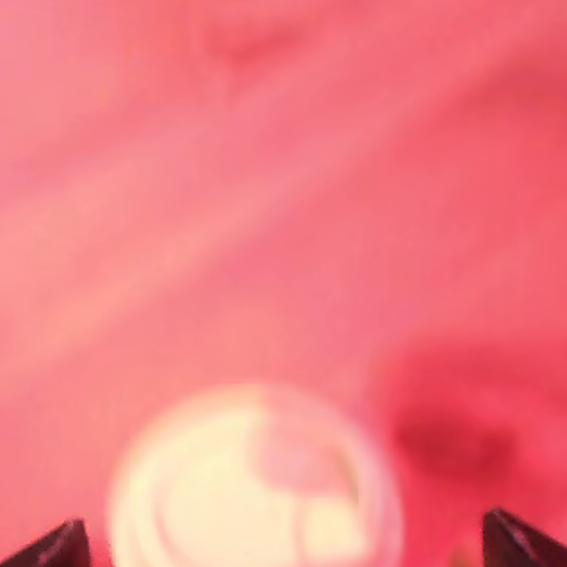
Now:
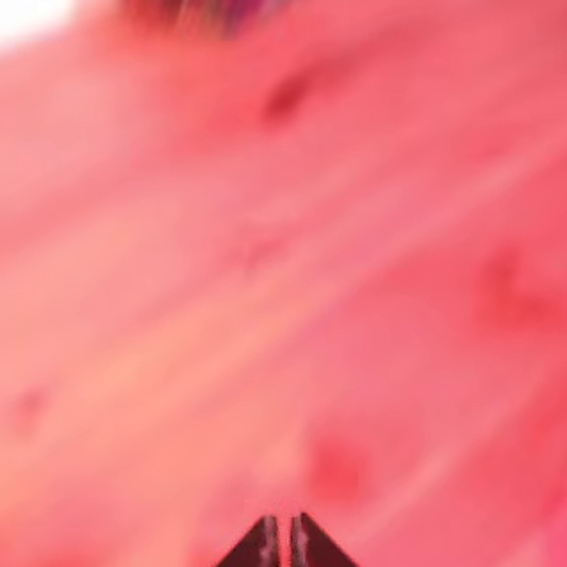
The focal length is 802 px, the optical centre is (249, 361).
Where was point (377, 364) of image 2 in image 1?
[493, 247]
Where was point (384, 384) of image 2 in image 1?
[514, 283]
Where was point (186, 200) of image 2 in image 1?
out of view
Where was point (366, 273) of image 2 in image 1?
[443, 91]
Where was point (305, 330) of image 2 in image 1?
[347, 187]
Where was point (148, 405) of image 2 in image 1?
[47, 330]
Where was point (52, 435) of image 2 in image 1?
out of view
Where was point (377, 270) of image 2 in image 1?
[461, 85]
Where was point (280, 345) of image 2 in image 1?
[303, 213]
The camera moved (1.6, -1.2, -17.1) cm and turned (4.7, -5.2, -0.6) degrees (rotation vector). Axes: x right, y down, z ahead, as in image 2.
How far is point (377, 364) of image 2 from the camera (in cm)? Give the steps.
Match in image 1: (493, 247)
Lens distortion: small
Corrected for the turn = (493, 247) rotated by (-4.7, 5.2, 0.6) degrees = (574, 314)
Shift in x = 574 − 377 = 197 px
Pixels from centre = 574 − 249 = 325 px
Depth = (focal length × move right − pixels from centre × move ahead) ÷ shift = (802 × 1.6 − 325 × (-17.1)) ÷ 197 = (1283.2 − (-5557.5)) ÷ 197 = 6840.7 ÷ 197 = 34.7 cm
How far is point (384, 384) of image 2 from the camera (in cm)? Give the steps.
Match in image 1: (514, 283)
Lens distortion: small
Corrected for the turn = (514, 283) rotated by (-4.7, 5.2, 0.6) degrees = (597, 351)
Shift in x = 597 − 384 = 213 px
Pixels from centre = 597 − 249 = 348 px
Depth = (focal length × move right − pixels from centre × move ahead) ÷ shift = (802 × 1.6 − 348 × (-17.1)) ÷ 213 = (1283.2 − (-5950.8)) ÷ 213 = 7234 ÷ 213 = 34.0 cm
